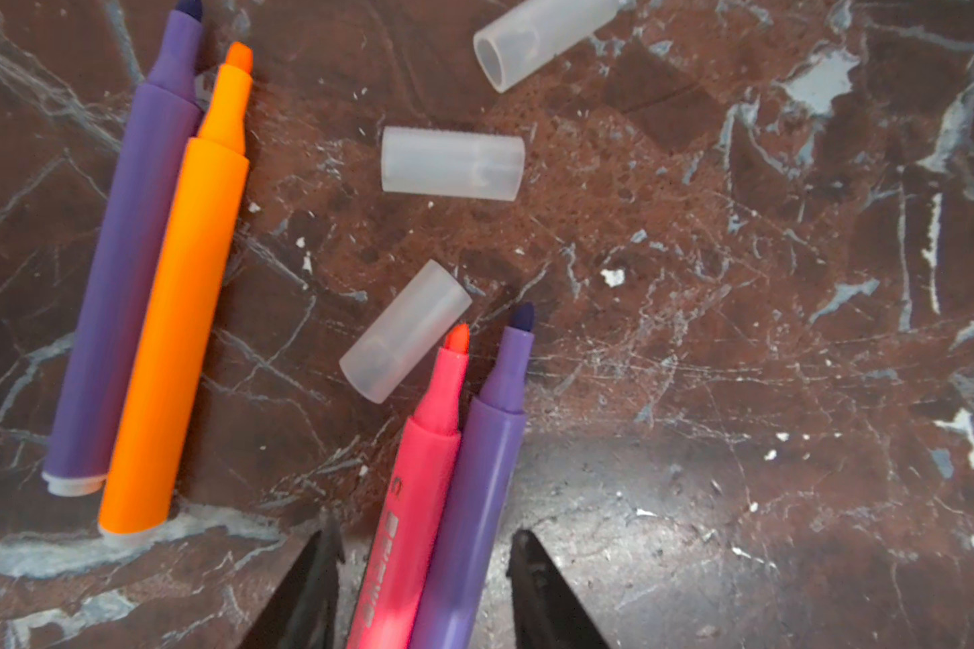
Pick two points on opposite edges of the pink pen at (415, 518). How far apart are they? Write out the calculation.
Real span ≈ 1.5 cm
Edge pixels: (382, 510), (438, 524)
Span in the image = √((438 − 382)² + (524 − 510)²) = 58 px
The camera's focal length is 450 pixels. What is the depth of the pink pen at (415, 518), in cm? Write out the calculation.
Depth = focal length × real span / span in the image = 450 × 1.5 / 58 = 11.6 cm
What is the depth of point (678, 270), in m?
0.127
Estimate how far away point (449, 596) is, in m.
0.115
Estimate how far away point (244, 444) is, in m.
0.126
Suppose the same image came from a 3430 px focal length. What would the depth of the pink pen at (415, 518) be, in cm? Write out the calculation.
Depth = focal length × real span / span in the image = 3430 × 1.5 / 58 = 88.7 cm
